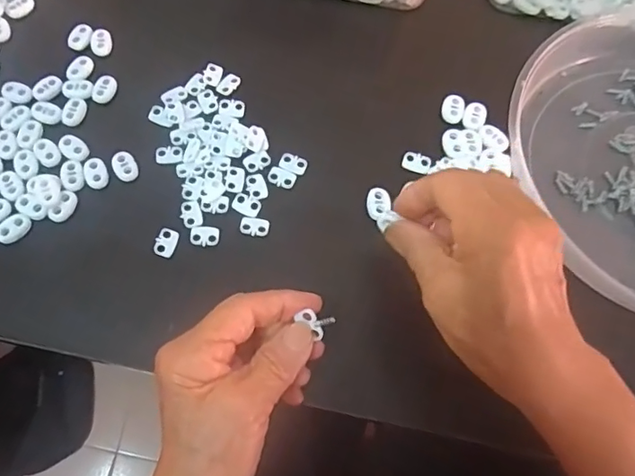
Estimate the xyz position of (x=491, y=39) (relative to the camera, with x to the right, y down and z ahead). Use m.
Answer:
(0.137, -0.160, 0.437)

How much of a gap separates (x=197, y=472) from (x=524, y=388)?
5.96 inches

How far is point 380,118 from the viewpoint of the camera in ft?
1.514

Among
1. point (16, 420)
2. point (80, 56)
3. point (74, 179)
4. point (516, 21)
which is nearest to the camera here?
point (74, 179)

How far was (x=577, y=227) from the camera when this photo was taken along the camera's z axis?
0.372m

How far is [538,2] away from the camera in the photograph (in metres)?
0.436

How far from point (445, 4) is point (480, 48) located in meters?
0.045

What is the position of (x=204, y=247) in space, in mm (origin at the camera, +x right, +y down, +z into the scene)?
(-74, 6, 333)

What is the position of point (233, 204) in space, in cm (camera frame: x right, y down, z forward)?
(-5.7, -2.3, 34.4)

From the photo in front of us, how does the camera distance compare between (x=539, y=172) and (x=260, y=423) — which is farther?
(x=539, y=172)

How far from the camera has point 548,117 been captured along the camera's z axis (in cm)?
40.2

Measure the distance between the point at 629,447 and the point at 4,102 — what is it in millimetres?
412

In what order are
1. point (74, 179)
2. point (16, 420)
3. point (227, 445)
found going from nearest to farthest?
point (227, 445) < point (74, 179) < point (16, 420)

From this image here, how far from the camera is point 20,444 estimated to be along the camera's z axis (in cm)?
91.4

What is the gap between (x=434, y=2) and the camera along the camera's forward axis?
433 mm

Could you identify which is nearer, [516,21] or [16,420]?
[516,21]

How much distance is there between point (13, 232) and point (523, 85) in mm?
348

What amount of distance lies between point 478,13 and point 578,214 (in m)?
0.181

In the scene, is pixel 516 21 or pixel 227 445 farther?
pixel 516 21

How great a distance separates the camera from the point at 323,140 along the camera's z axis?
0.464 metres

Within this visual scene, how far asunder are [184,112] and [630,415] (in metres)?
0.307

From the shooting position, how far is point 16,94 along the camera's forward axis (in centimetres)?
34.9

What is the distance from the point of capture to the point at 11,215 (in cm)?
31.8
